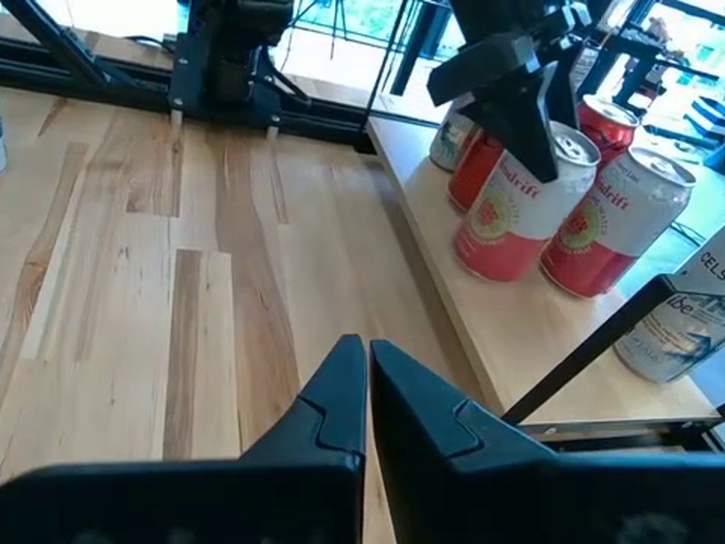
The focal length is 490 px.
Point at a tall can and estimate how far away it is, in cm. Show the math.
Position in the image: (521, 209)
Opposite edges: (473, 273), (575, 130)
Size in the image = √((575 - 473)² + (273 - 130)²) = 176 px
Physical size ≈ 13.1 cm
Distance from the camera = focal length × physical size / size in the image = 490 × 13.1 / 176 = 36.5 cm
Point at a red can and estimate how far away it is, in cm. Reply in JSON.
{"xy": [609, 123], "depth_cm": 42.9}
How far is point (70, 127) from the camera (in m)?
0.48
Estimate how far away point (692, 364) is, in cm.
36.0
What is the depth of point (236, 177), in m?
0.50
